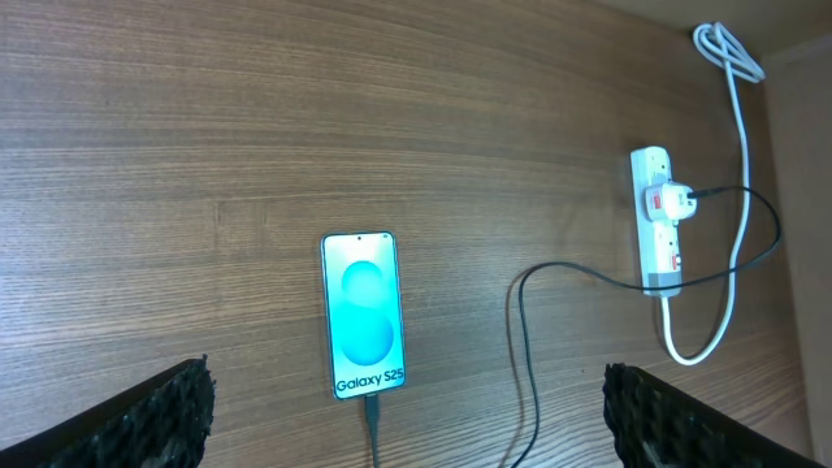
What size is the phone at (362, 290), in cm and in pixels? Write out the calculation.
True size ~ 14.3 cm
Edges: (357, 234), (371, 392)
Apparent size = sqrt((371 - 357)**2 + (392 - 234)**2) = 159 px
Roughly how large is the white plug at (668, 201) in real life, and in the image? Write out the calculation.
True size ~ 6.3 cm
Edges: (646, 202), (696, 200)
Apparent size = sqrt((696 - 646)**2 + (202 - 200)**2) = 50 px
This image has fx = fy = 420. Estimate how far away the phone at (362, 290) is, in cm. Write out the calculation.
Depth = focal length * true size / apparent size = 420 * 14.3 / 159 = 37.8 cm
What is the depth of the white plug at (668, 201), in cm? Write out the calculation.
Depth = focal length * true size / apparent size = 420 * 6.3 / 50 = 52.9 cm
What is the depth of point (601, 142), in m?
0.570
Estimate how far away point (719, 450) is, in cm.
6.4
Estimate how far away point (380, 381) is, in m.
0.383
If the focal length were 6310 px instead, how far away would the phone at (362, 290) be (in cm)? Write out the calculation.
Depth = focal length * true size / apparent size = 6310 * 14.3 / 159 = 567.5 cm
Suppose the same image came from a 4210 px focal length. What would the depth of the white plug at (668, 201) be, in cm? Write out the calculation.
Depth = focal length * true size / apparent size = 4210 * 6.3 / 50 = 530.5 cm
